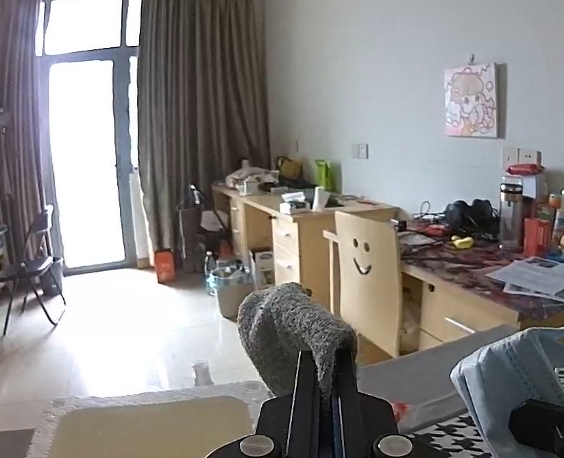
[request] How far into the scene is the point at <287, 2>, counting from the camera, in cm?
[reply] 321.0
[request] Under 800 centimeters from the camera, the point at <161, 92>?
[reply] Yes.
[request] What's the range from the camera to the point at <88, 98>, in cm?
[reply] 346.6
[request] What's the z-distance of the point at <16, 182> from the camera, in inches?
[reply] 122.3
